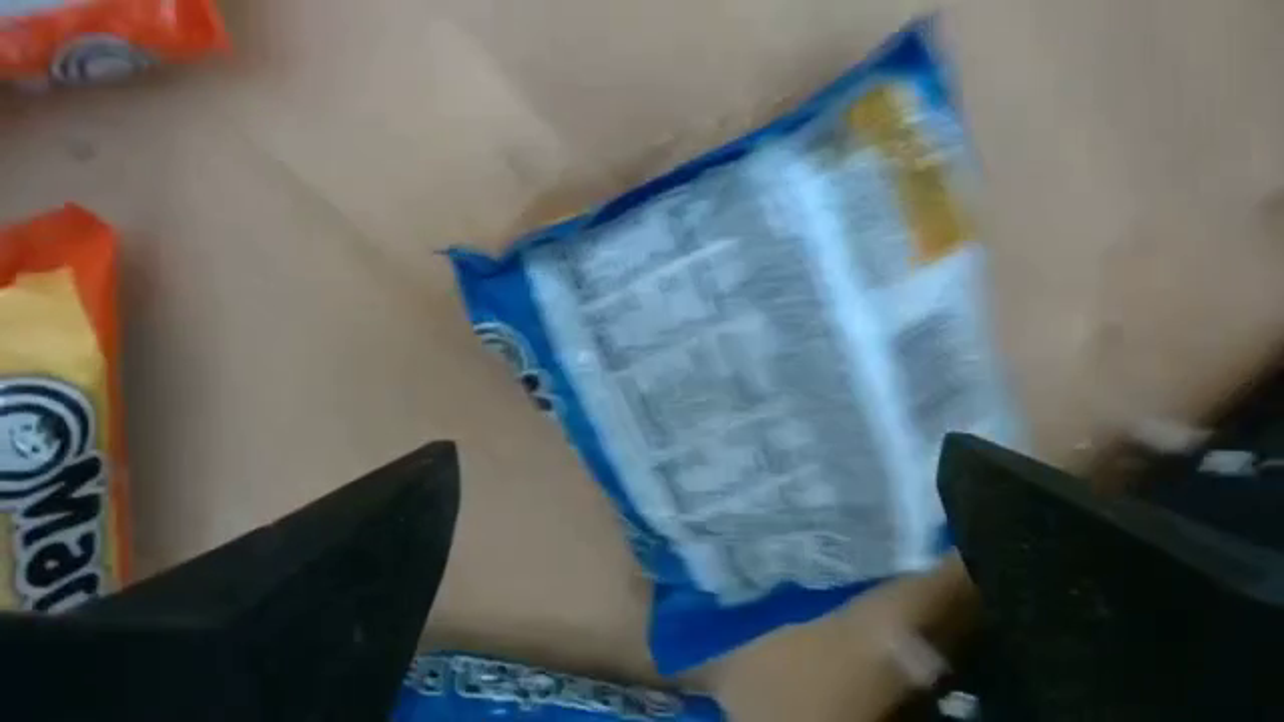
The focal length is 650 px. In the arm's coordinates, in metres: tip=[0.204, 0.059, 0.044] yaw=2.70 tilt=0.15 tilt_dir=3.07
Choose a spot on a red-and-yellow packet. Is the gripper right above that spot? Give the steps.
Red-and-yellow packet: at (65, 504)
Spot straight below the gripper: (662, 383)
Offset right in the picture ≈ -0.108 m
Offset up in the picture ≈ -0.006 m
Picture right, in the arm's axes = (cos(yaw), sin(yaw)) = (cos(2.70), sin(2.70)) = (-0.904, 0.427)
Picture up, in the arm's axes = (-sin(yaw), cos(yaw)) = (-0.427, -0.904)
Move = offset right × picture right + offset up × picture up = -0.108 × (-0.904, 0.427) + (-0.006) × (-0.427, -0.904) = (0.100, -0.041) m
Goal = tip + move = (0.204, 0.059) + (0.100, -0.041) = (0.304, 0.018) m
Length of the move = √(0.100² + (-0.041)²) = 0.108 m
Lined up (within 0.02 m)? 0.108 ≥ 0.02, so no
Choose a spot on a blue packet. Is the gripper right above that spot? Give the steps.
Blue packet: at (462, 688)
Spot straight below the gripper: (662, 383)
Offset right in the picture ≈ -0.049 m
Offset up in the picture ≈ -0.067 m
Picture right, in the arm's axes = (cos(yaw), sin(yaw)) = (cos(2.70), sin(2.70)) = (-0.904, 0.427)
Picture up, in the arm's axes = (-sin(yaw), cos(yaw)) = (-0.427, -0.904)
Move = offset right × picture right + offset up × picture up = -0.049 × (-0.904, 0.427) + (-0.067) × (-0.427, -0.904) = (0.073, 0.040) m
Goal = tip + move = (0.204, 0.059) + (0.073, 0.040) = (0.277, 0.099) m
Length of the move = √(0.073² + 0.040²) = 0.083 m
Lined up (within 0.02 m)? 0.083 ≥ 0.02, so no
